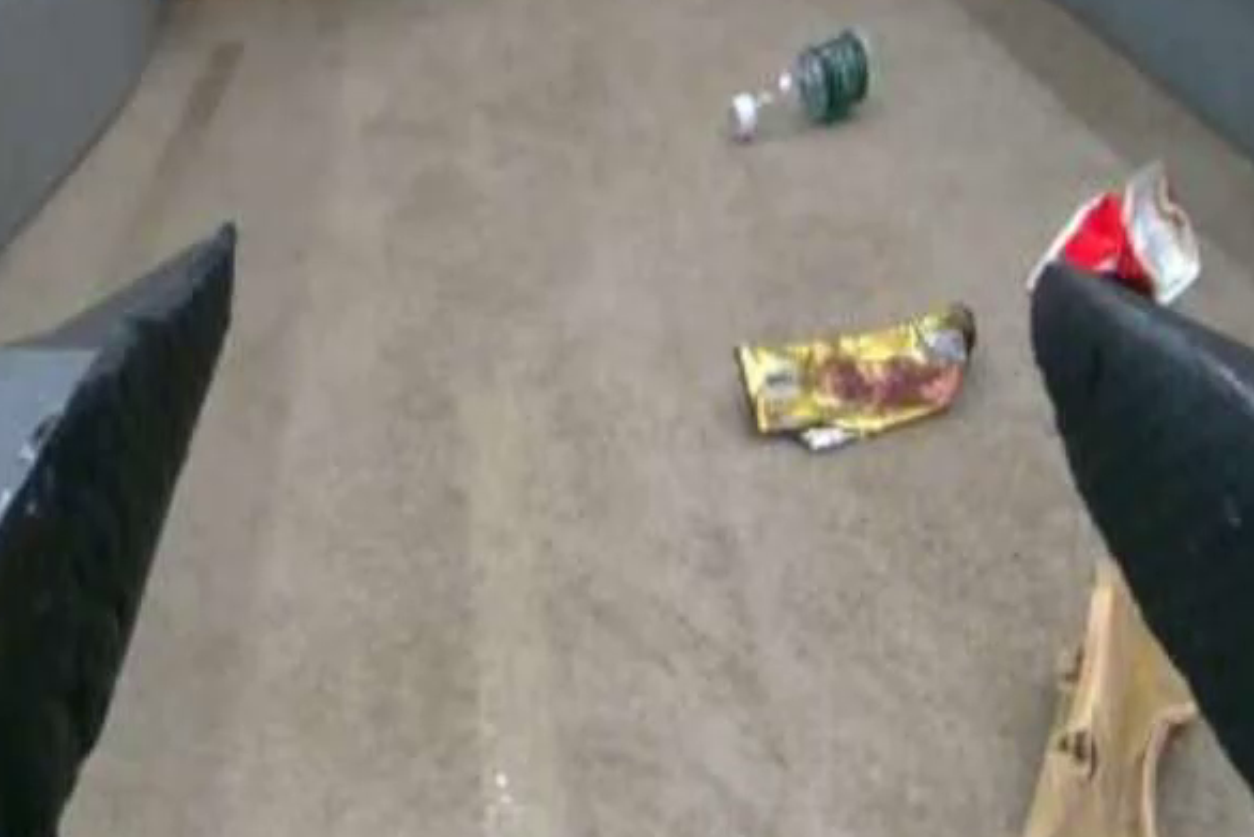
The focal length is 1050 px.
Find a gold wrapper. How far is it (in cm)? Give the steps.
Pixel: (842, 388)
Edge pixels: (750, 404), (968, 360)
Size in pixels = sqrt((968 - 750)^2 + (404 - 360)^2) = 222 px
Actual size: about 16.5 cm
Depth = focal length * actual size / size in pixels = 1050 * 16.5 / 222 = 78.0 cm
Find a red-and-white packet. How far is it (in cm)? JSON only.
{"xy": [1133, 238], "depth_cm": 83.7}
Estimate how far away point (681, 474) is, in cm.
72.5
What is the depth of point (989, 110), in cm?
112.4
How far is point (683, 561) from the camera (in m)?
0.663
